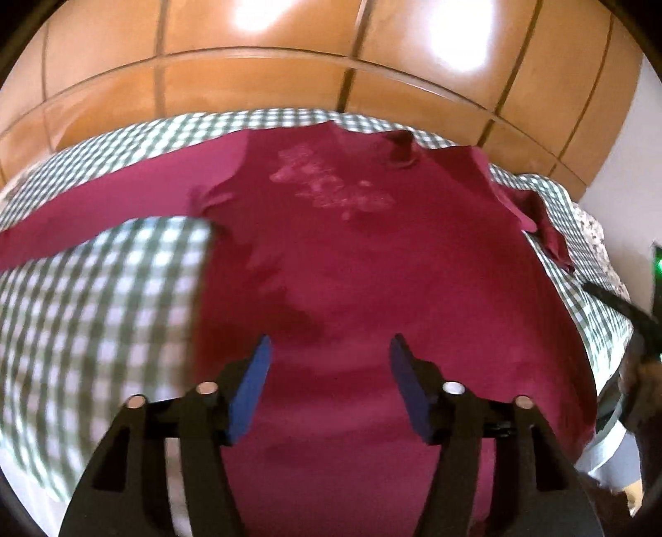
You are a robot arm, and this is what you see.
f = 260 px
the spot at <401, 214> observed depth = 253 millimeters
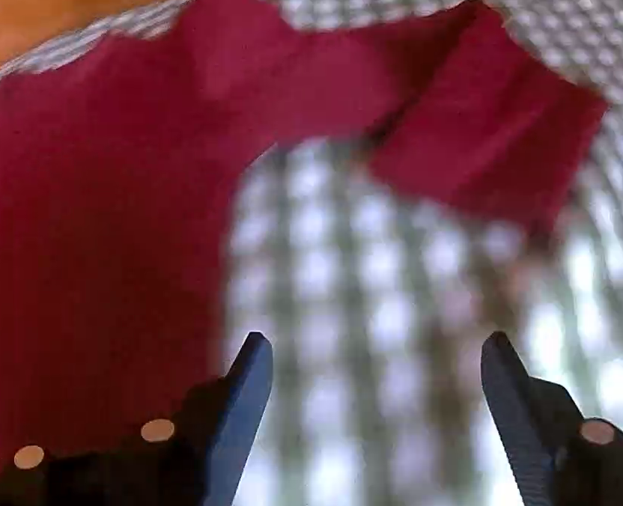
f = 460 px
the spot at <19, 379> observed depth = 188 millimeters
